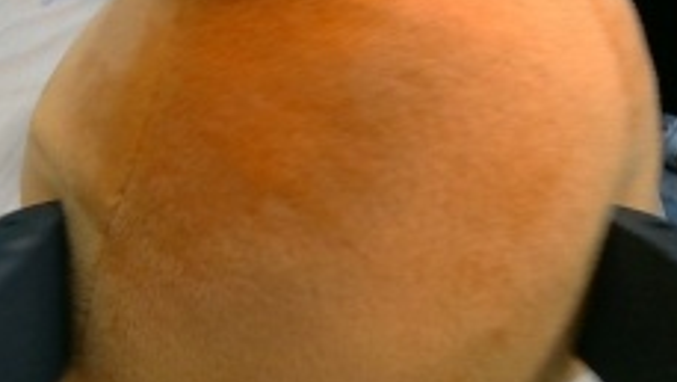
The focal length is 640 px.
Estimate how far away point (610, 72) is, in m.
0.083
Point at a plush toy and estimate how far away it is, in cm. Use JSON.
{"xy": [341, 146], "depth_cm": 7.3}
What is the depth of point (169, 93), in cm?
7.7
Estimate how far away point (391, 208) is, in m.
0.075
